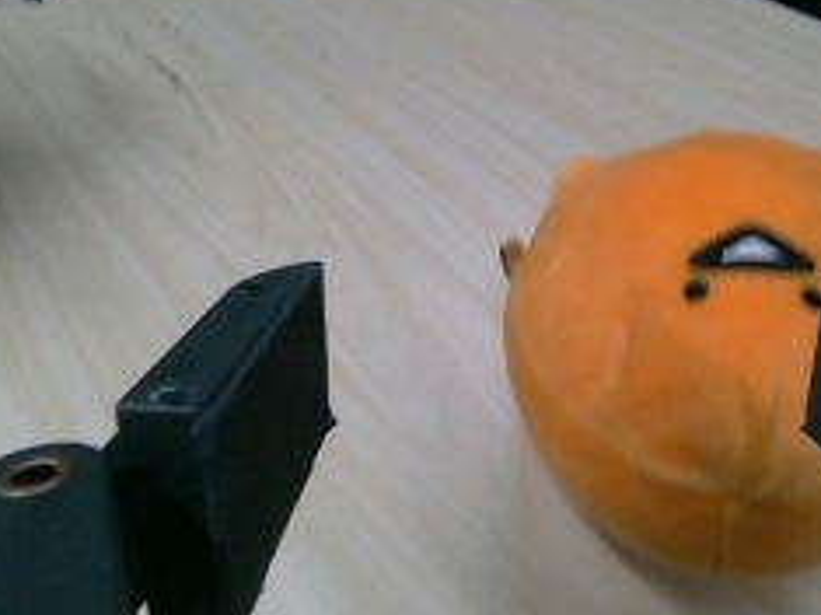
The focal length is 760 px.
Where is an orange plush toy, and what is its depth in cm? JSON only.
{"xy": [693, 232], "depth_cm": 18.8}
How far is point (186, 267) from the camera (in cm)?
33.0
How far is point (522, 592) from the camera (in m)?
0.227
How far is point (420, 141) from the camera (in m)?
0.393
